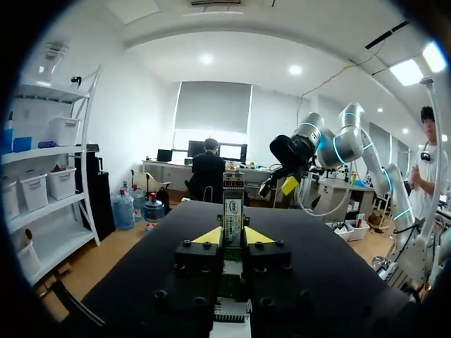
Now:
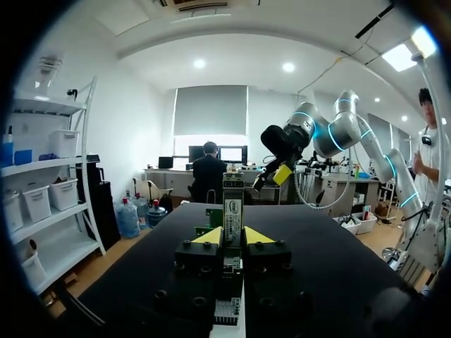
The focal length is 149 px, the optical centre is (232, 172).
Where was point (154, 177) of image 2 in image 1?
[152, 169]
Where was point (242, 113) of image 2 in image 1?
[245, 111]
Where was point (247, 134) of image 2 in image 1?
[248, 132]
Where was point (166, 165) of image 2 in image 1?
[165, 158]
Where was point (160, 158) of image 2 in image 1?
[159, 150]
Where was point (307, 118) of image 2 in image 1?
[314, 130]
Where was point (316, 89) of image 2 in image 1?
[320, 94]
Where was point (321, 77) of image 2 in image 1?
[326, 83]
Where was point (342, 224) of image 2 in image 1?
[335, 230]
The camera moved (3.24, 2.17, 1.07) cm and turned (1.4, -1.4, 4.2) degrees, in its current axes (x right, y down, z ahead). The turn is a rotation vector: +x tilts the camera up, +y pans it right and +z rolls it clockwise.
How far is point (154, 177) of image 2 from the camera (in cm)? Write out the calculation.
Match in image 1: (152, 169)
Lens distortion: too large to triangulate
Depth: about 289.0 cm
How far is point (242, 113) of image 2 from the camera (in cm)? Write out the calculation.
Match in image 1: (245, 111)
Lens distortion: small
With the camera's turn undone = (245, 111) rotated by (-1.4, 1.4, -4.2) degrees = (244, 114)
Parallax in x = 244 - 242 = 2 px, too small to triangulate
Depth: about 294.3 cm
